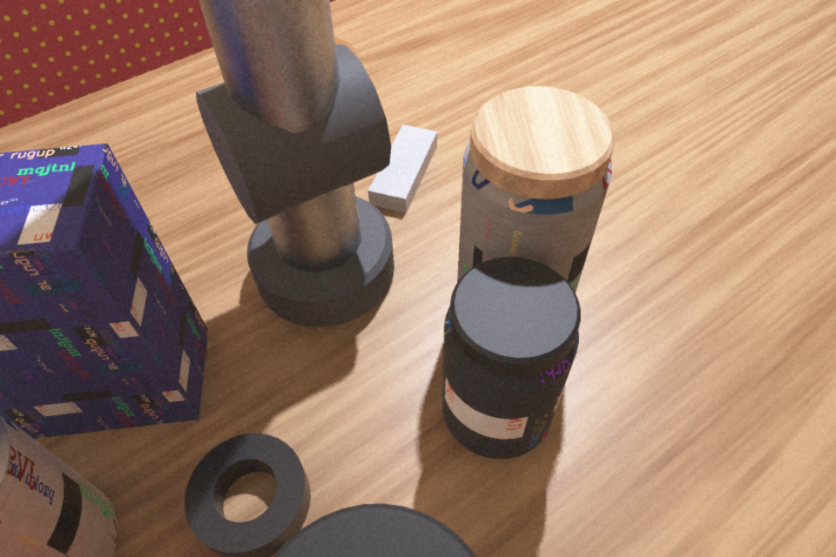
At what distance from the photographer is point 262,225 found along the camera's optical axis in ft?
1.313

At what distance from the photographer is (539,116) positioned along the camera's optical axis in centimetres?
28.3

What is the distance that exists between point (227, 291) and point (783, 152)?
17.00 inches

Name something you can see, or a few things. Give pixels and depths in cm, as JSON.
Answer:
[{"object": "jar", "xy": [507, 354], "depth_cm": 25.6}, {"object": "block", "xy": [403, 169], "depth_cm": 45.8}]

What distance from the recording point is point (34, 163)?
0.866ft

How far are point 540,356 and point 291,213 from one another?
6.26 inches

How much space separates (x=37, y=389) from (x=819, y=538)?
39.9cm

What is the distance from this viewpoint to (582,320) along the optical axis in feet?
1.288

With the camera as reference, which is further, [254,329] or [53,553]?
[254,329]

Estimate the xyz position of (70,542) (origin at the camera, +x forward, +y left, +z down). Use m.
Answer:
(0.273, 0.153, 0.116)

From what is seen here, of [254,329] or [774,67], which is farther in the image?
[774,67]

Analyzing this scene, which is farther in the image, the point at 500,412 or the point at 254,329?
the point at 254,329

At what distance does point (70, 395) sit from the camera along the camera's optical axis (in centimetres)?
31.8

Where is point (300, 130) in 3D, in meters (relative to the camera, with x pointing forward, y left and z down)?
(0.292, 0.056, -0.070)

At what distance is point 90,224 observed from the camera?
0.247m

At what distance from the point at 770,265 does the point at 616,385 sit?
0.149 meters

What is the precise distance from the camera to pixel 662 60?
0.560 meters

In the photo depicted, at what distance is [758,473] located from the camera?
0.331 meters
